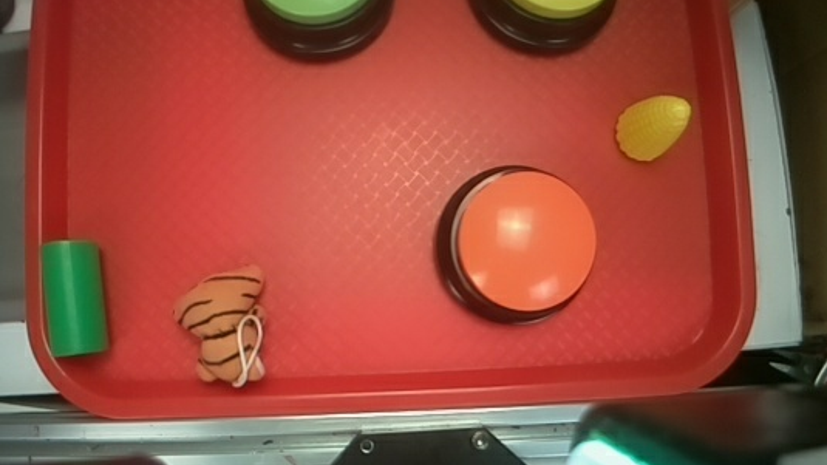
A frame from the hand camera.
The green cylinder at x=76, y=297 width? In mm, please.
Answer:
30 mm
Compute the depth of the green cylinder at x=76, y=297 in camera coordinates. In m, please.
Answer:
0.263 m
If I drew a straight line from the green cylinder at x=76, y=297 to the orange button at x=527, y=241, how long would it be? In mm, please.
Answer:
236 mm
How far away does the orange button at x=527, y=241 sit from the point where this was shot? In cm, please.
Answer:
25.2 cm
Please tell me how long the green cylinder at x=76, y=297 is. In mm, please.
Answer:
61 mm
